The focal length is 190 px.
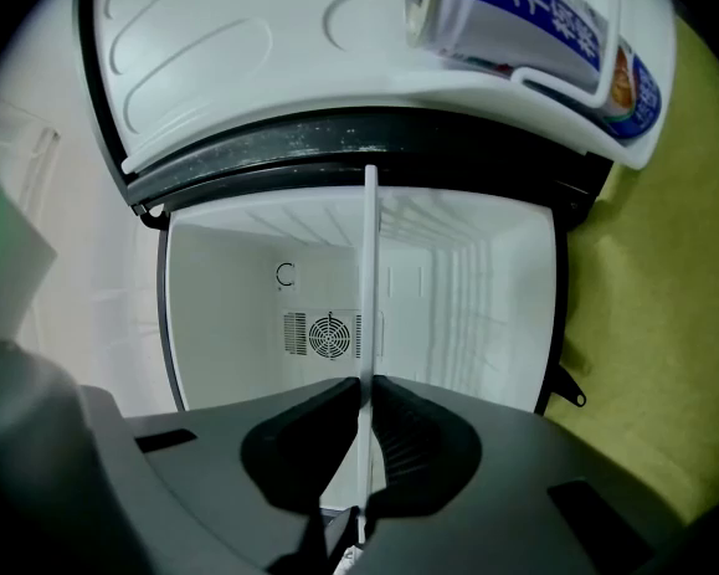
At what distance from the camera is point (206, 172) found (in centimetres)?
9.6

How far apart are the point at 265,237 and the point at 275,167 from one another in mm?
169

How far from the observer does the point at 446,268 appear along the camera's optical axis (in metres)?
0.323

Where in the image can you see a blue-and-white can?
(518,19)

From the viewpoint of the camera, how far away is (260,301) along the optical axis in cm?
33.1

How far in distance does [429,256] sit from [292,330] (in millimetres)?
301

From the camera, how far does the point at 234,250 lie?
10.21 inches

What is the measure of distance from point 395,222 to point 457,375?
0.297 metres

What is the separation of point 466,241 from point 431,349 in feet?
0.690

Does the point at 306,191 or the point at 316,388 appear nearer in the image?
the point at 316,388

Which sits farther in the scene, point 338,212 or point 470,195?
point 338,212

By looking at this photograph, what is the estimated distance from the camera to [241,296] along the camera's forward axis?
11.22 inches

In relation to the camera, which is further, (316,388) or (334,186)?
(334,186)

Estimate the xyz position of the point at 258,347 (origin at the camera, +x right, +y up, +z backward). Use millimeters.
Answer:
(-192, -114, -328)

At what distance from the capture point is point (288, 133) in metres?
0.084

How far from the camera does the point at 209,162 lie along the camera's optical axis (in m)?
0.091

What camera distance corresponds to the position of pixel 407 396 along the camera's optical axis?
3.09 inches

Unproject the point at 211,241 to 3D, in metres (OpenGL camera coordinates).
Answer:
(-0.201, 0.061, -0.215)
